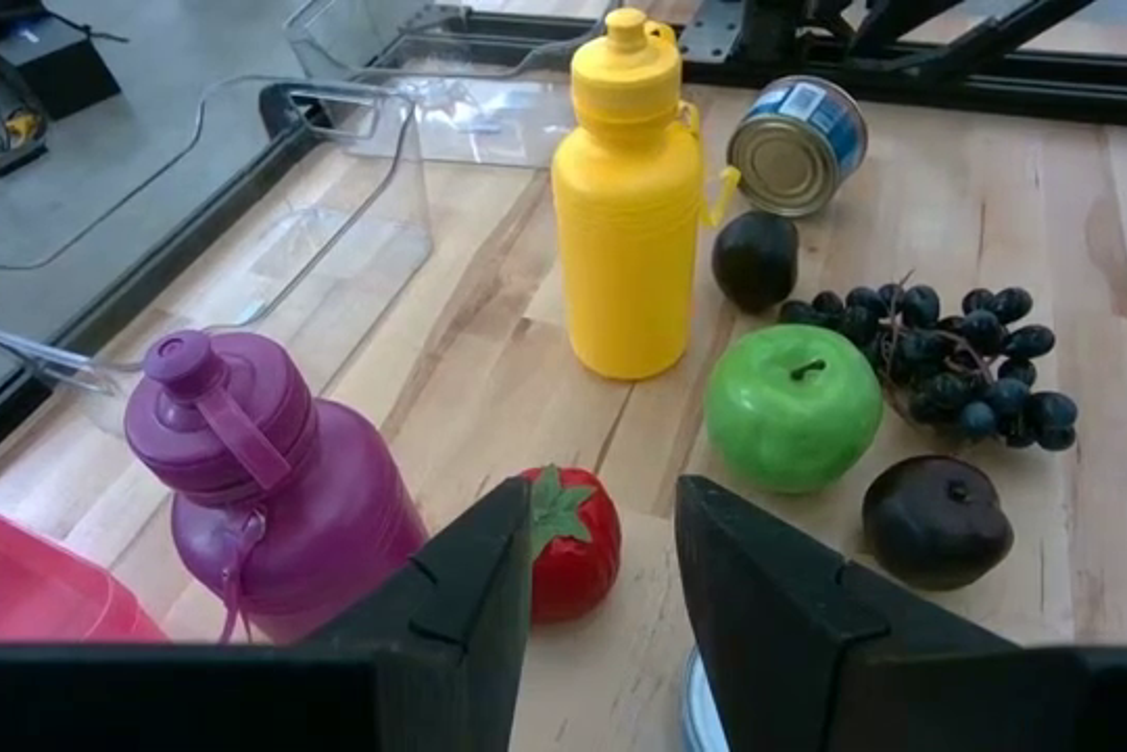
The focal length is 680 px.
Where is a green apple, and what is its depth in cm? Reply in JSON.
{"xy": [794, 408], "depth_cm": 29.7}
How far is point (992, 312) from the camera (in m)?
0.343
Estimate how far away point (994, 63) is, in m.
0.560
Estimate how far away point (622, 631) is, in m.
0.308
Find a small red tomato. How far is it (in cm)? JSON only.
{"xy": [574, 521], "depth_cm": 27.9}
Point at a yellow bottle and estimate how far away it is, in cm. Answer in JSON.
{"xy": [627, 176], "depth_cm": 30.2}
